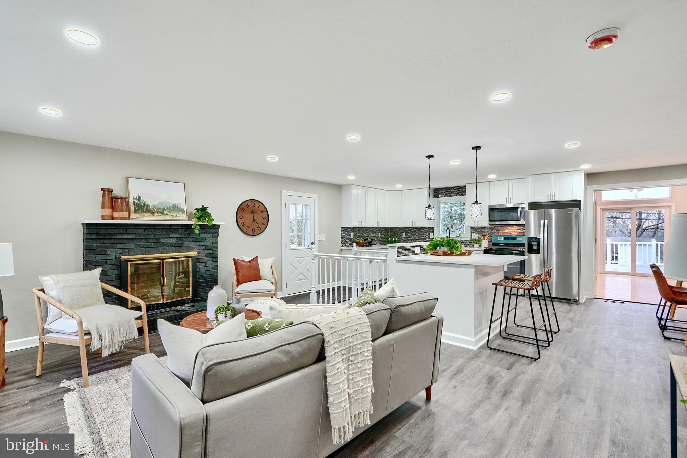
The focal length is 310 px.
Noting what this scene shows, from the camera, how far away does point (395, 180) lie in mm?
6672

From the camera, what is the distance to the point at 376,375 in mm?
1918

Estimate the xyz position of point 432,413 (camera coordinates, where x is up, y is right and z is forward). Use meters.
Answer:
(-1.33, 0.64, 2.28)

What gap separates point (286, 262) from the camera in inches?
246

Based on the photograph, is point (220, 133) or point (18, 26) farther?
point (220, 133)

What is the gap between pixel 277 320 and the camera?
5.97ft

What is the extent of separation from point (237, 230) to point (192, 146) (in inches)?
72.5

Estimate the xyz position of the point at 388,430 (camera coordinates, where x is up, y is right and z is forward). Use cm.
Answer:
(-133, 30, 208)

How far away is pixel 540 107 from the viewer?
2.71 m

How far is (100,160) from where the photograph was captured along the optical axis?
13.3ft

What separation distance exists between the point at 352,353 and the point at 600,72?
7.98 feet

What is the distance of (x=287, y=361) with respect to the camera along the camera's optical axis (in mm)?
1452

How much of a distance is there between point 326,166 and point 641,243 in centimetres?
930

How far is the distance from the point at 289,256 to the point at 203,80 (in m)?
4.36

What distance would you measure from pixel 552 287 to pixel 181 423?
21.5ft

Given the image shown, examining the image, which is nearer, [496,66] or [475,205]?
[496,66]

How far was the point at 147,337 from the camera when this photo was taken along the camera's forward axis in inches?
125

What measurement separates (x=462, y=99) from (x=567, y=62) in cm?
73

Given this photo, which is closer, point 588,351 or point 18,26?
point 18,26

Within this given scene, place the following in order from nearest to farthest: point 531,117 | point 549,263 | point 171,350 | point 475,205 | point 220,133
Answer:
1. point 171,350
2. point 531,117
3. point 220,133
4. point 475,205
5. point 549,263

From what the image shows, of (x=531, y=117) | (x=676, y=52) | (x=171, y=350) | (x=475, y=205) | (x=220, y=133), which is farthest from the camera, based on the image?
(x=475, y=205)

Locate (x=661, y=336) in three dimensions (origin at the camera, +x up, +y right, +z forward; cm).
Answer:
(-131, 389, 385)

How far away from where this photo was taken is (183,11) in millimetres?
1534
